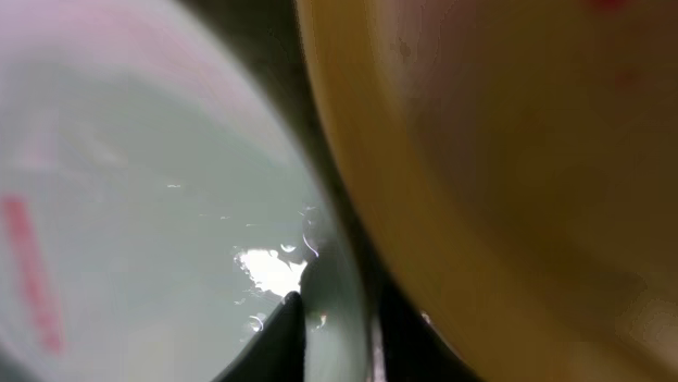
Q: Which of these two is further from the camera: the yellow plate @ [511, 157], the spot at [50, 271]?
A: The spot at [50, 271] is the more distant one.
